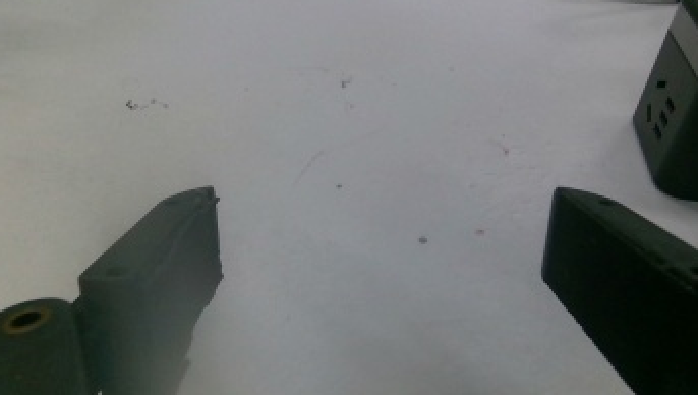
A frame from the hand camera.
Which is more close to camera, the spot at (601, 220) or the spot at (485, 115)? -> The spot at (601, 220).
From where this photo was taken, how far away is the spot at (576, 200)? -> 3 inches.
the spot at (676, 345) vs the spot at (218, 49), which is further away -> The spot at (218, 49).
